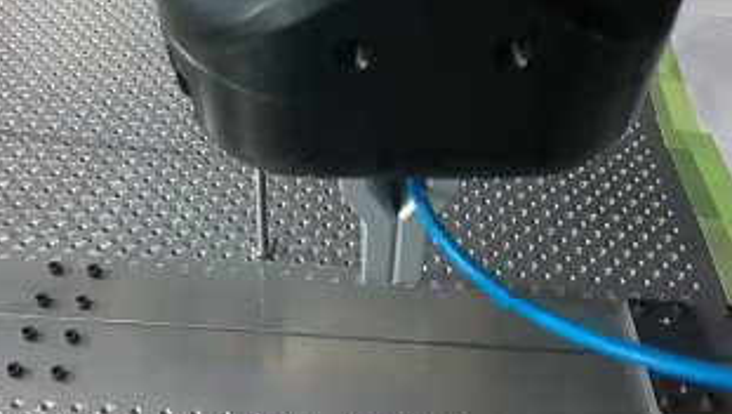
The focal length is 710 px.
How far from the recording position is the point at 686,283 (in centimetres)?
59.4

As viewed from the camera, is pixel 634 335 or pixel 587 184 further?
pixel 587 184

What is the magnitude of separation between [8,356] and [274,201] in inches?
9.47

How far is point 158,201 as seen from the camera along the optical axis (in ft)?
2.000

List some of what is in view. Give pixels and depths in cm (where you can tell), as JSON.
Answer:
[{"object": "blue cable", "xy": [559, 323]}, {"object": "post", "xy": [262, 210], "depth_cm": 54.5}]

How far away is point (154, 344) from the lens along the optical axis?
20.12 inches

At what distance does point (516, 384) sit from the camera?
515 mm

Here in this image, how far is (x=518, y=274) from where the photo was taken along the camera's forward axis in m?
0.587

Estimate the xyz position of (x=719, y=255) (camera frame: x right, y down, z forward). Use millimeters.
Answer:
(299, 41, 620)

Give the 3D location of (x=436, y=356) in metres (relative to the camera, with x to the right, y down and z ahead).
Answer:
(0.052, 0.110, 0.526)

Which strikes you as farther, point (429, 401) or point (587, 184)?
point (587, 184)

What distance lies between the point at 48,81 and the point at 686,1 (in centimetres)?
74.9

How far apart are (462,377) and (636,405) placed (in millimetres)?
123

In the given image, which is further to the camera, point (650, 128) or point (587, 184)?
point (650, 128)

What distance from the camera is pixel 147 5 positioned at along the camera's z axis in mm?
813

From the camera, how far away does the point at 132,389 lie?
1.595ft

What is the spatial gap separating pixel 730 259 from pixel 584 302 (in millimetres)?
144

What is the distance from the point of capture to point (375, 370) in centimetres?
51.3
